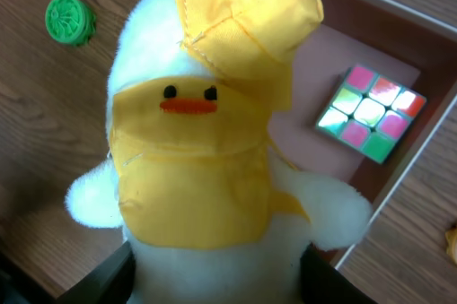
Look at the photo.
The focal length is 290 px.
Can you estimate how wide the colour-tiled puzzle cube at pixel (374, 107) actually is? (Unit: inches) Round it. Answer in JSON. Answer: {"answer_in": 2}
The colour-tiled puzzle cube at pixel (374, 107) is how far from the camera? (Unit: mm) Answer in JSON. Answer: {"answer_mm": 215}
